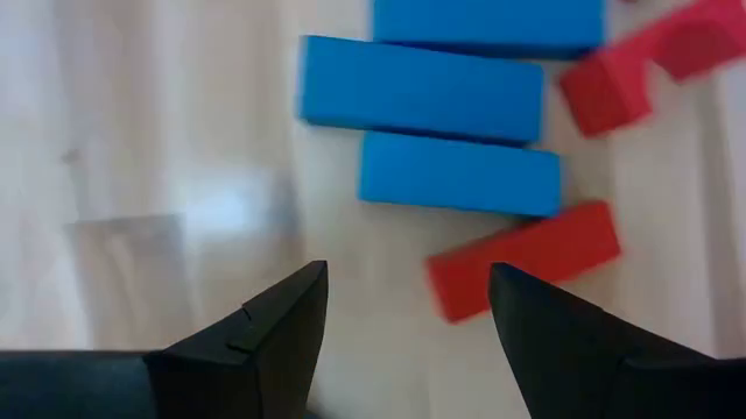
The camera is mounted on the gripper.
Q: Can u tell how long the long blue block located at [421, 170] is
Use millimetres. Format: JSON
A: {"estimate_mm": 74}
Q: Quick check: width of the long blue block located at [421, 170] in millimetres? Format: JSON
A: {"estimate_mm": 25}
